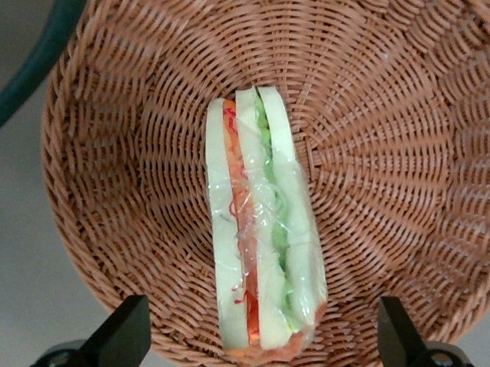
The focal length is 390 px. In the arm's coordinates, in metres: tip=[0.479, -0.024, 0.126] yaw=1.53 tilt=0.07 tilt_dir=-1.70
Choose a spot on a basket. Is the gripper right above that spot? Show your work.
Basket: at (401, 64)
Spot straight below the gripper: (271, 287)
Offset right in the image ≈ 0.074 m
Offset up in the image ≈ 0.109 m
Image right, in the arm's axes = (cos(yaw), sin(yaw)) = (cos(1.53), sin(1.53)) = (0.041, 0.999)
Image up, in the arm's axes = (-sin(yaw), cos(yaw)) = (-0.999, 0.041)
Move = offset right * image right + offset up * image up = 0.074 * (0.041, 0.999) + 0.109 * (-0.999, 0.041) = (-0.106, 0.078) m
Target = tip + move = (0.479, -0.024) + (-0.106, 0.078) = (0.373, 0.054) m
Length of the move = sqrt((-0.106)^2 + 0.078^2) = 0.132 m
Lined up (within 0.02 m)? 0.132 >= 0.02, so no
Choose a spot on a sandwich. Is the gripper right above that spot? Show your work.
Sandwich: at (269, 267)
Spot straight below the gripper: (271, 287)
Offset right in the image ≈ -0.001 m
Offset up in the image ≈ 0.007 m
Image right, in the arm's axes = (cos(yaw), sin(yaw)) = (cos(1.53), sin(1.53)) = (0.041, 0.999)
Image up, in the arm's axes = (-sin(yaw), cos(yaw)) = (-0.999, 0.041)
Move = offset right * image right + offset up * image up = -0.001 * (0.041, 0.999) + 0.007 * (-0.999, 0.041) = (-0.007, -0.001) m
Target = tip + move = (0.479, -0.024) + (-0.007, -0.001) = (0.472, -0.025) m
Length of the move = sqrt((-0.007)^2 + (-0.001)^2) = 0.007 m
Lined up (within 0.02 m)? 0.007 < 0.02, so yes
